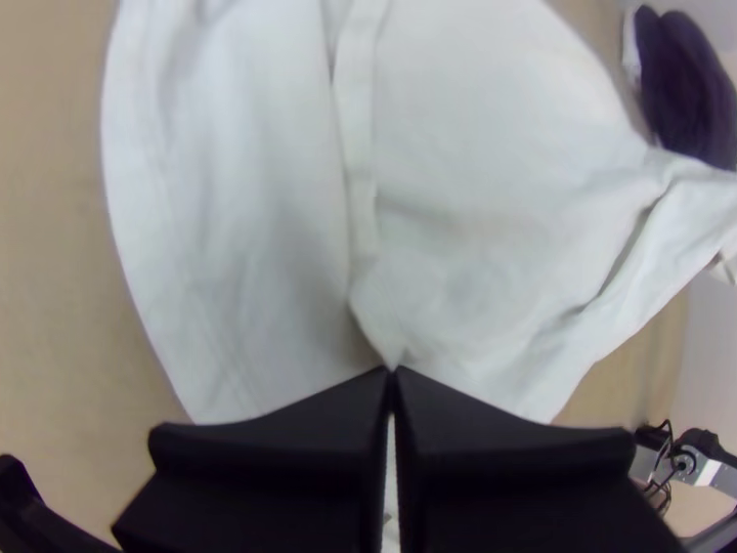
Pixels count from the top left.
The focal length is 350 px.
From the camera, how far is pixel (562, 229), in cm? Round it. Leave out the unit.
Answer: 18
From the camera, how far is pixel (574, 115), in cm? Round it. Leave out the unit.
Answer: 19
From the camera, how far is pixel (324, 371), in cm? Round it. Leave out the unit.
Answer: 15
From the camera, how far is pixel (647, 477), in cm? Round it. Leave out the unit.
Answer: 32
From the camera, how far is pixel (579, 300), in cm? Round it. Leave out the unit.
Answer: 19
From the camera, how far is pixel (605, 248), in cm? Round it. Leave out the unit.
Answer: 19
